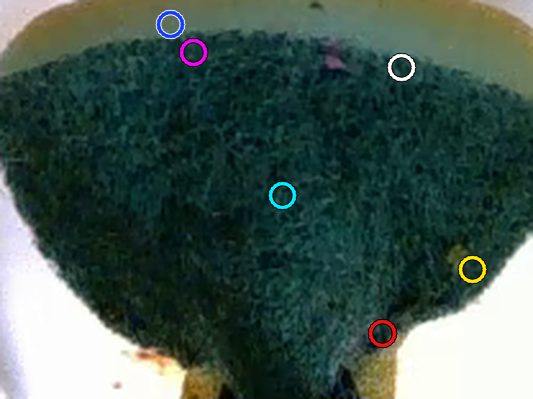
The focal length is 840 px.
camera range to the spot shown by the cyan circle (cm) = 8.0
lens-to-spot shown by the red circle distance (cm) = 8.7
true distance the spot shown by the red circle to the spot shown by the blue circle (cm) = 3.8
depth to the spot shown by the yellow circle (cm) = 8.8
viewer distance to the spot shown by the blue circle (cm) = 7.9
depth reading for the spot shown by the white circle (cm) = 7.9
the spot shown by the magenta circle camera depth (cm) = 7.7
